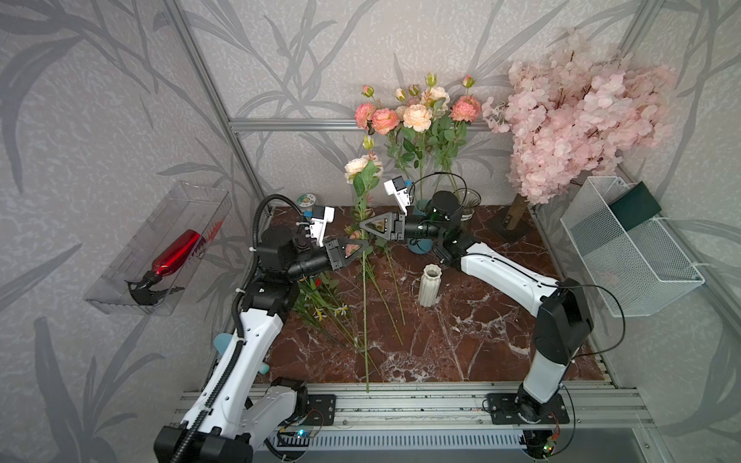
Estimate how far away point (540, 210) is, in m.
1.25
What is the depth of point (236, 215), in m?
1.05
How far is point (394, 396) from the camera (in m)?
0.78
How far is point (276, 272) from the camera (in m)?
0.54
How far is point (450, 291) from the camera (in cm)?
98.1
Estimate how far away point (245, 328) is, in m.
0.47
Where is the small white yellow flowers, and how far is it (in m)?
(317, 315), 0.854 m
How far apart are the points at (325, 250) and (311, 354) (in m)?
0.43
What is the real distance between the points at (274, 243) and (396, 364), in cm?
53.5
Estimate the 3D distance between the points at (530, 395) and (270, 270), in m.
0.63
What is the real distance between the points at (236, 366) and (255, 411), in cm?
16.6
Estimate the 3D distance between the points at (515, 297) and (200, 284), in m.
0.87
